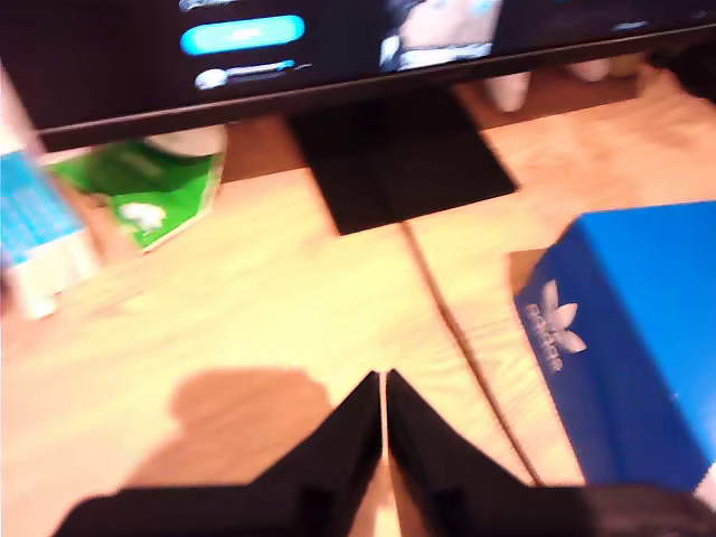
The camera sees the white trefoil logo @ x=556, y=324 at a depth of 35.2 cm.
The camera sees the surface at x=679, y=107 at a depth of 58.6 cm.
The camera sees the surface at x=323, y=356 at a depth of 36.8 cm.
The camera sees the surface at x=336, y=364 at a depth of 36.6 cm.
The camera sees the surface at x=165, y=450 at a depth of 32.2 cm.
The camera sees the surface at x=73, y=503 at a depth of 30.0 cm.
